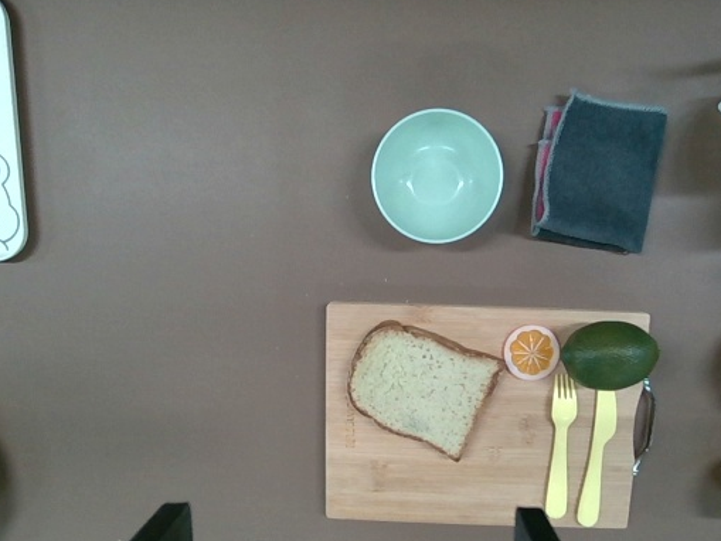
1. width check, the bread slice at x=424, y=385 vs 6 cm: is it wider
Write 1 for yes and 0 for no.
1
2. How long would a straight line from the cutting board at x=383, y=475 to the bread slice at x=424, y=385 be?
11 cm
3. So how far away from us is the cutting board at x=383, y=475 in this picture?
59 cm
